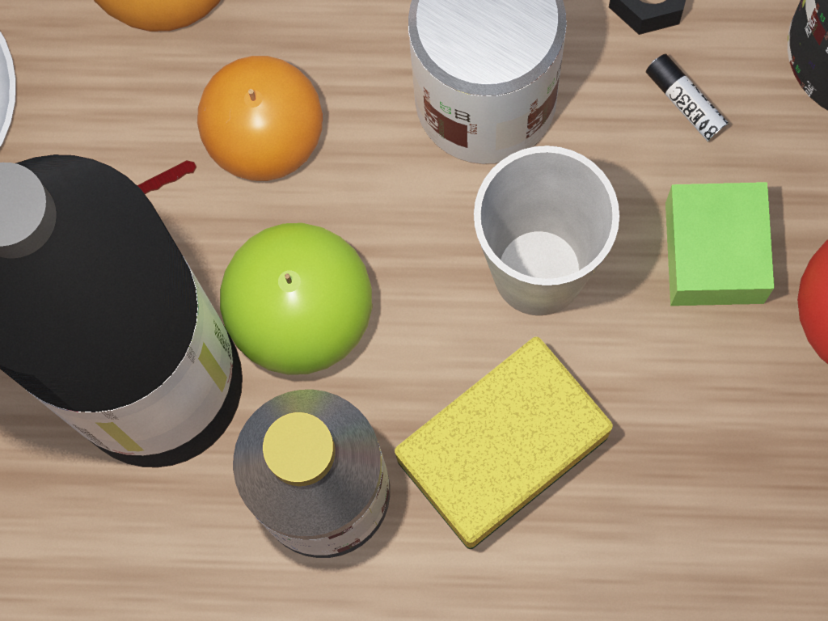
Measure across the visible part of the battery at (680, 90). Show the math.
Actual size ≈ 5.2 cm
Endpoints: (653, 60), (719, 134)
Size in pixels = √((719 - 653)² + (134 - 60)²) = 99 px
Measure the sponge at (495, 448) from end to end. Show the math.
Actual size ≈ 9.2 cm
Endpoints: (429, 502), (577, 382)
Size in pixels = √((577 - 429)² + (502 - 382)²) = 191 px
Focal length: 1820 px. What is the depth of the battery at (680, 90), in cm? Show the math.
Depth = focal length · actual size / size in pixels = 1820 · 5.2 / 99 = 95.6 cm
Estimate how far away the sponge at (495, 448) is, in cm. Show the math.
Depth = focal length · actual size / size in pixels = 1820 · 9.2 / 191 = 87.7 cm
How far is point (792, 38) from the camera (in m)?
0.94
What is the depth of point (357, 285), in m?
0.88
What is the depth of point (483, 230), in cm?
84.8
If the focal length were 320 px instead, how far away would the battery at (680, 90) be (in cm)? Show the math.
Depth = focal length · actual size / size in pixels = 320 · 5.2 / 99 = 16.8 cm
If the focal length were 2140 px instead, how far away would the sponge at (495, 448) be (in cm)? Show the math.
Depth = focal length · actual size / size in pixels = 2140 · 9.2 / 191 = 103.1 cm
